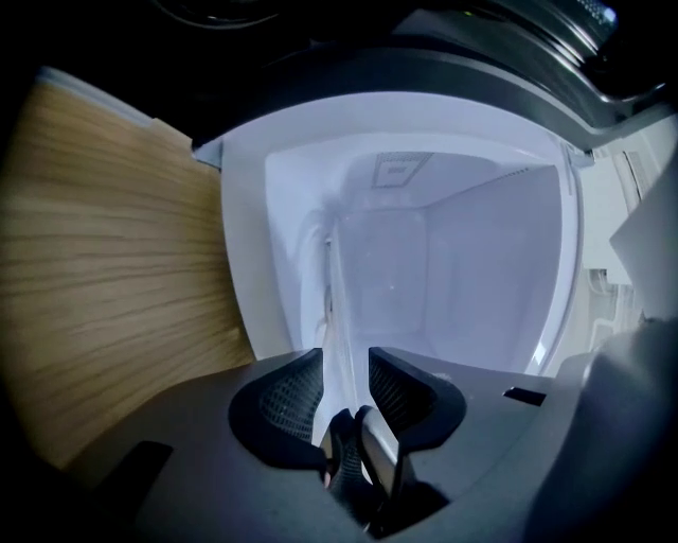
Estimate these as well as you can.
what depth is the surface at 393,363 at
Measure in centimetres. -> From the viewpoint of this photo, the surface at 393,363 is 7.4 centimetres away.
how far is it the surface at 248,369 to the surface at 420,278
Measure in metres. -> The direct distance between the surface at 248,369 and the surface at 420,278 works out to 0.319 metres.
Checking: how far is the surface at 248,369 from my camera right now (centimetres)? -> The z-distance from the camera to the surface at 248,369 is 6.2 centimetres.
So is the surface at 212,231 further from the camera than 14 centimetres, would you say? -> no
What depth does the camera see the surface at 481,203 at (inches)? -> From the lens, the surface at 481,203 is about 5.3 inches away.
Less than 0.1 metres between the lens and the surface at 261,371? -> yes
